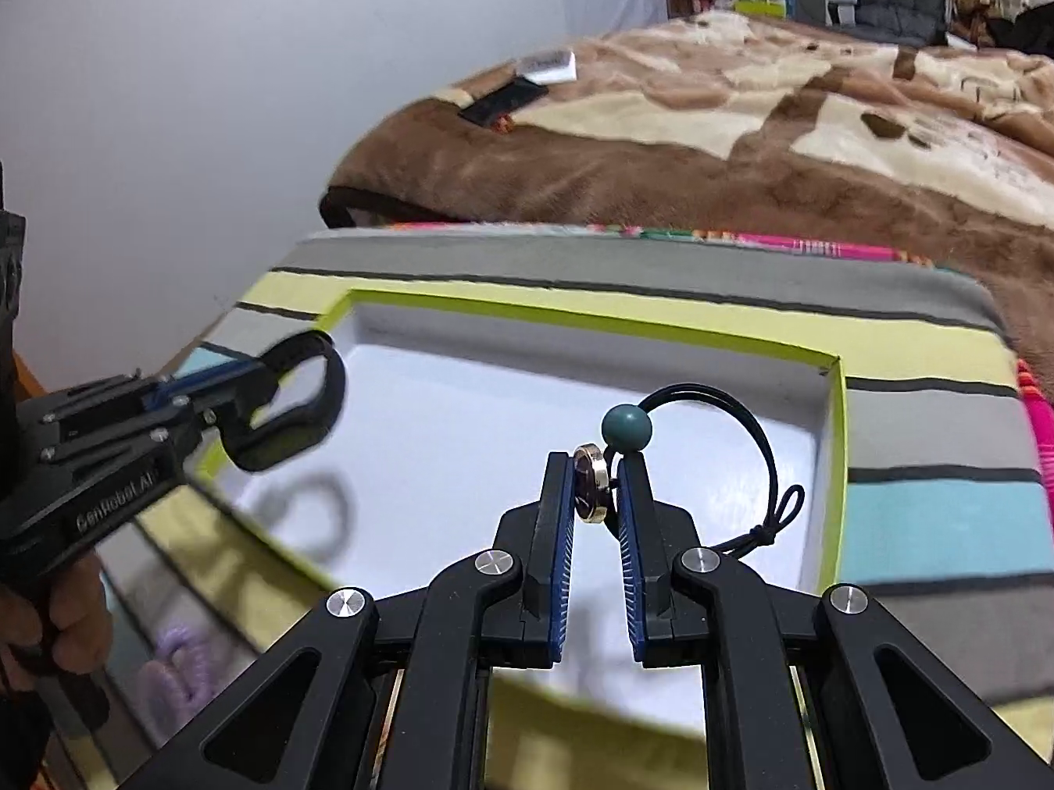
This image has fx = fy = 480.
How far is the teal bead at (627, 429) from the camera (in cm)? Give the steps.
True size ≈ 1.3 cm
Endpoints: (602, 429), (652, 429)
Apparent size = 652 - 602 = 50 px
Distance from the camera = focal length × true size / apparent size = 480 × 1.3 / 50 = 12.5 cm
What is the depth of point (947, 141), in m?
0.504
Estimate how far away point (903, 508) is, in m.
0.156
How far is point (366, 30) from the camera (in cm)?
113.8
